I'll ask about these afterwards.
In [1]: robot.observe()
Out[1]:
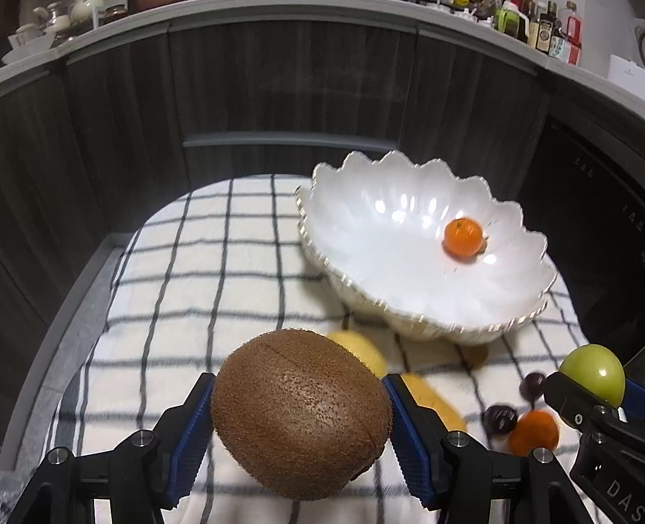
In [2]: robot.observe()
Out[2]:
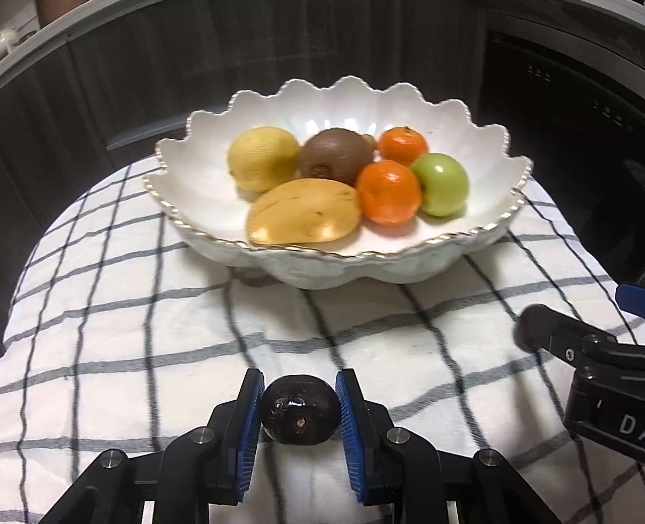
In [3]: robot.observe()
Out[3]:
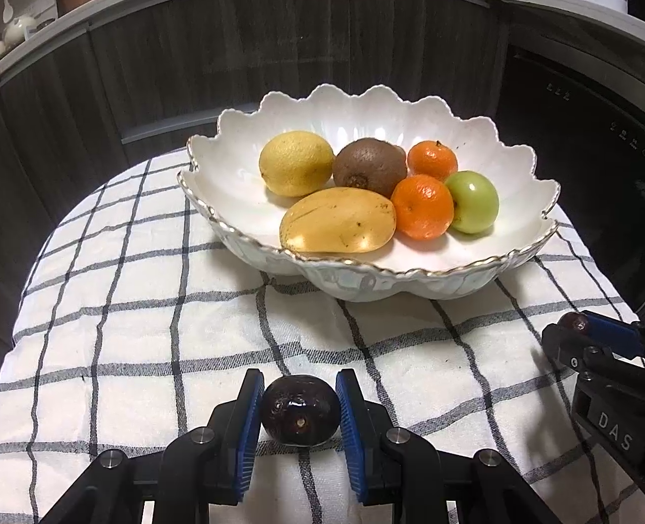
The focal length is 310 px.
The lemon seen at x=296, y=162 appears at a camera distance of 22 cm.
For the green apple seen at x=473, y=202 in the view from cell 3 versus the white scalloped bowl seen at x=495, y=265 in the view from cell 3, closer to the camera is the white scalloped bowl.
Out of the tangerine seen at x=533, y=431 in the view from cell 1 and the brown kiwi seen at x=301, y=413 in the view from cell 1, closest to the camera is the brown kiwi.
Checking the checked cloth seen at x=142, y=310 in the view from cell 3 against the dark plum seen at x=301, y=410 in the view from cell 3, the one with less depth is the dark plum.
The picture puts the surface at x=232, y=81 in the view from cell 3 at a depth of 62 cm.
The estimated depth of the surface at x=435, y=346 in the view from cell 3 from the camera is 17 cm.
